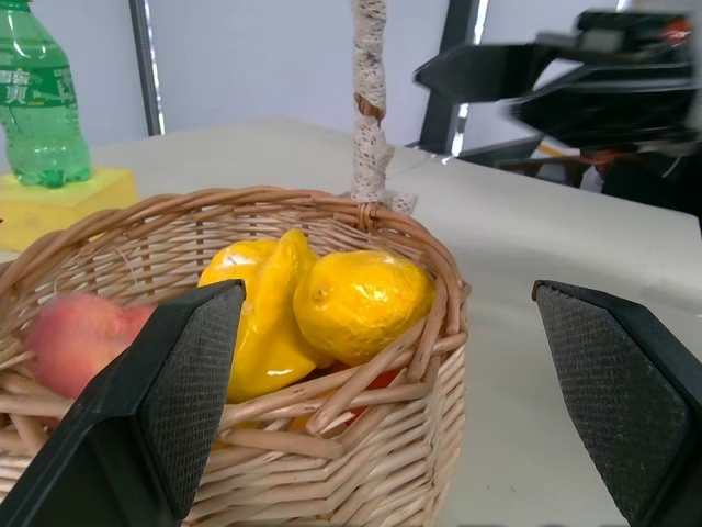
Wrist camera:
* **closer to viewer the point at (637, 484) vs the peach at pixel (77, 342):** the point at (637, 484)
* **range to the lemon at pixel (362, 301):** 16.9cm
* **the point at (291, 320) camera distance:** 19.3cm
